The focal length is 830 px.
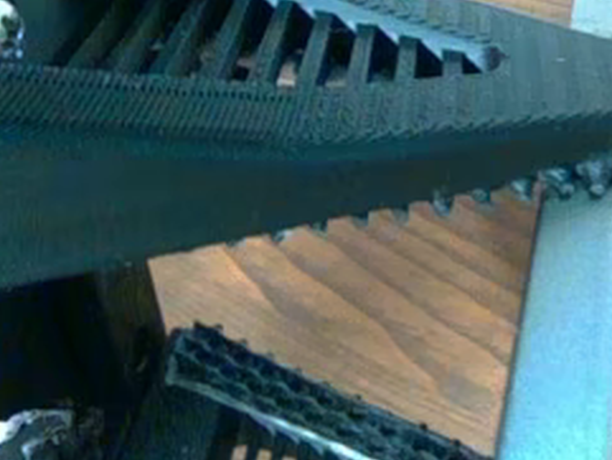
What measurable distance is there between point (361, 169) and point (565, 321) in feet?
0.066

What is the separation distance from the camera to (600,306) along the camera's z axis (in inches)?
2.57

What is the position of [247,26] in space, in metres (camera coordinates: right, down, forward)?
(-0.006, -0.022, 0.089)

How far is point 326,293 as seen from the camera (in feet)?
1.153

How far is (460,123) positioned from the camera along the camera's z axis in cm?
6.7

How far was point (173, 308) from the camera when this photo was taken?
0.385 m

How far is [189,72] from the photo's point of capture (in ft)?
0.270

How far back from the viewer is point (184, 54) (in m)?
0.083

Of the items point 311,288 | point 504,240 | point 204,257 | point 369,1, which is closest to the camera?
point 369,1

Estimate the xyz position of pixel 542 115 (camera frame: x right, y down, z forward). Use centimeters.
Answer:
(2.0, -1.0, 6.9)

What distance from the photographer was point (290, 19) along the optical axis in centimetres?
8.8

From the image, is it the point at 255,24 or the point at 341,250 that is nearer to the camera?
the point at 255,24

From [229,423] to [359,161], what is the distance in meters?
0.102

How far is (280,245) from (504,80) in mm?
305

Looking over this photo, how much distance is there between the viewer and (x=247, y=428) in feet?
0.517

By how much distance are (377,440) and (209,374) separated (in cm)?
3.5

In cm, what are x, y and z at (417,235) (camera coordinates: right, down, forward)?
(4.7, 0.2, 34.5)

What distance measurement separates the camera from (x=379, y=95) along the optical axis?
0.069 meters

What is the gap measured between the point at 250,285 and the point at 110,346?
23.2 centimetres

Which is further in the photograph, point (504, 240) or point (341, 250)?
point (341, 250)

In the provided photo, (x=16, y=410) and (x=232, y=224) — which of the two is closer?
(x=232, y=224)

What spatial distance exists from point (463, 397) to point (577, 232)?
24.0 cm

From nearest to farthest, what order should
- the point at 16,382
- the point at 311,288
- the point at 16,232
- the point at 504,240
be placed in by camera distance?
1. the point at 16,232
2. the point at 16,382
3. the point at 504,240
4. the point at 311,288
